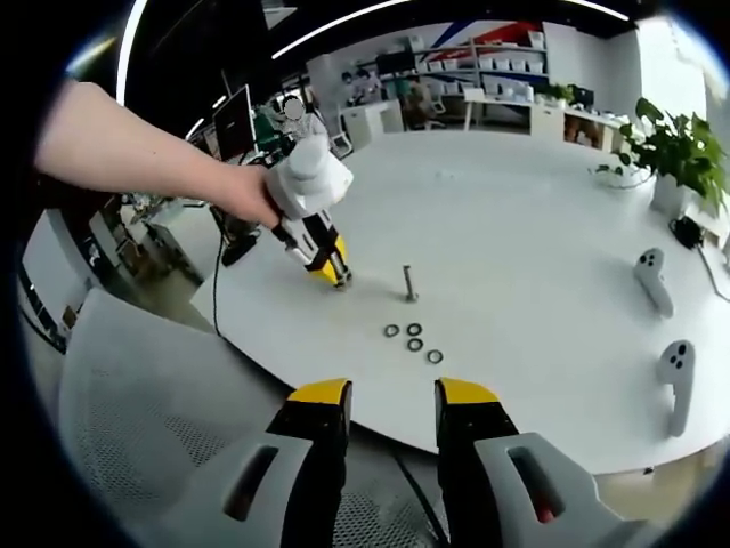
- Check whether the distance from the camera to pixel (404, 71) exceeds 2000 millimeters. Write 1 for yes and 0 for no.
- 1
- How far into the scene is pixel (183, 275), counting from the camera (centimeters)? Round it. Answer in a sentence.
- The estimated depth of pixel (183, 275) from the camera is 219 centimeters.
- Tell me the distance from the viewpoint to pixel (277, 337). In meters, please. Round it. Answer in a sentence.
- Relative to the camera, pixel (277, 337) sits at a depth of 0.33 meters.
